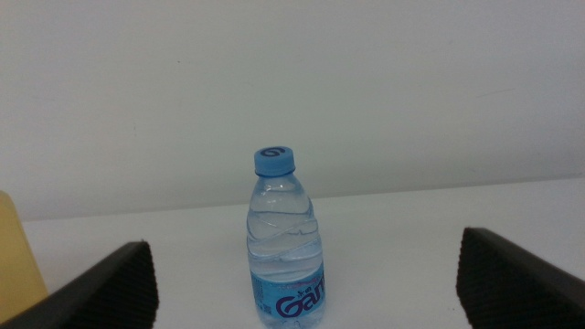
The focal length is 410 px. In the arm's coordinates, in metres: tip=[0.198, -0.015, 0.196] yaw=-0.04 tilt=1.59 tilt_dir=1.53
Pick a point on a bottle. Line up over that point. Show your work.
Bottle: at (285, 251)
Where the gripper would land: below the image
Offset right in the image ≈ -0.015 m
Offset up in the image ≈ 0.181 m
Image right, in the arm's axes = (cos(yaw), sin(yaw)) = (cos(-0.04), sin(-0.04)) = (0.999, -0.040)
Image up, in the arm's axes = (-sin(yaw), cos(yaw)) = (0.040, 0.999)
Move = offset right × image right + offset up × image up = -0.015 × (0.999, -0.040) + 0.181 × (0.040, 0.999) = (-0.008, 0.181) m
Target = tip + move = (0.198, -0.015) + (-0.008, 0.181) = (0.190, 0.166) m
Length of the move = √((-0.008)² + 0.181²) = 0.181 m
Lined up before moving (within 0.02 m)? 0.181 ≥ 0.02, so no
